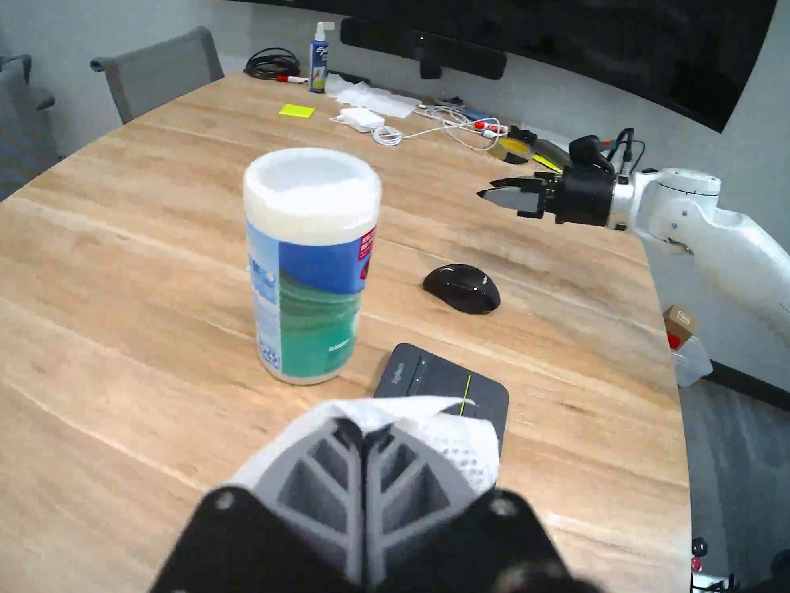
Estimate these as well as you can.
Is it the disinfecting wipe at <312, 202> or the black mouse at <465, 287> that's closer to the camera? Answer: The disinfecting wipe
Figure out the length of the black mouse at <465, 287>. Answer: 0.097 meters
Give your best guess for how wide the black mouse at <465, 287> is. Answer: 0.064 meters
